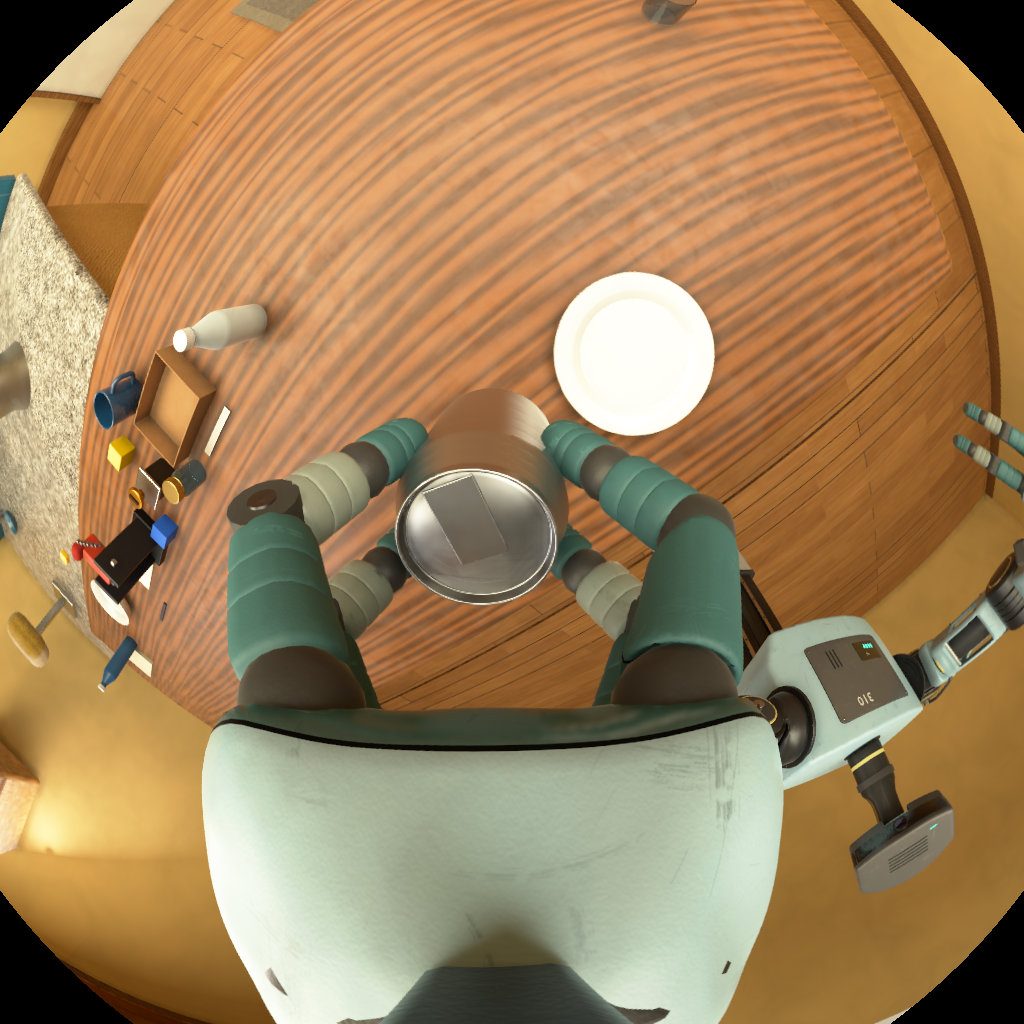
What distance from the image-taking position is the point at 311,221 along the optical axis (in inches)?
14.89

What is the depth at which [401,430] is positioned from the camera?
4.05 inches

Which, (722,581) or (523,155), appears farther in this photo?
(523,155)

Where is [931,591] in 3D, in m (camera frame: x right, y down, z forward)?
(3.775, 0.715, 1.897)

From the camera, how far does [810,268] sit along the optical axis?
38.7cm

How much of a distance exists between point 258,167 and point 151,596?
3.924ft

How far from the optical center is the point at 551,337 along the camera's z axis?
483 millimetres

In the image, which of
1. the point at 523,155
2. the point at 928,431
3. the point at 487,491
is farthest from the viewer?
the point at 928,431

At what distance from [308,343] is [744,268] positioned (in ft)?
2.14

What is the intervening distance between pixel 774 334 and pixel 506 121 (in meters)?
0.50

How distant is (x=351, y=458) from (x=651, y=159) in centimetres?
56.7

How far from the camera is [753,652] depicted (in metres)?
0.64

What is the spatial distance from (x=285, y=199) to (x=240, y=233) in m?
0.09

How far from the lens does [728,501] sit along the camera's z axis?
1.79 meters

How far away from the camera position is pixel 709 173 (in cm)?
33.4

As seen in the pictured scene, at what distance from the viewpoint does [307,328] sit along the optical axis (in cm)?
46.5

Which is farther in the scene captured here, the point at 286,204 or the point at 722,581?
the point at 286,204

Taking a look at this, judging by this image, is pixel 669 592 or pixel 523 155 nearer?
pixel 669 592

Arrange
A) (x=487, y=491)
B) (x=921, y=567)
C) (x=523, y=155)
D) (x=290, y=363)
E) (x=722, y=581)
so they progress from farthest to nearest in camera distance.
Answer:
(x=921, y=567)
(x=290, y=363)
(x=523, y=155)
(x=487, y=491)
(x=722, y=581)

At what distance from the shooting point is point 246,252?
1.274 ft

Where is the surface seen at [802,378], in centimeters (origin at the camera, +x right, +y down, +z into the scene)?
(48.7, -22.4, 48.7)

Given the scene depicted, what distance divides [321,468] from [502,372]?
46.8 centimetres

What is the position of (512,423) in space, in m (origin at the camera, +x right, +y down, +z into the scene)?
(0.000, -0.026, 0.110)
